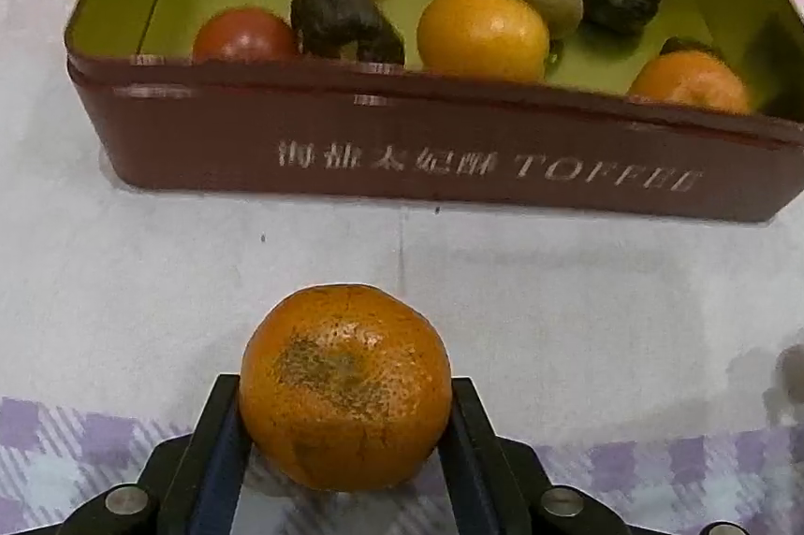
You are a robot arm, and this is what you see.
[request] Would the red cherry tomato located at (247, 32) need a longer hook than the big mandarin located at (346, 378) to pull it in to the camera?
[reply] yes
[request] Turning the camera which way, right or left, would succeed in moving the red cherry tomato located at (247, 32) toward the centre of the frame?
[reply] left
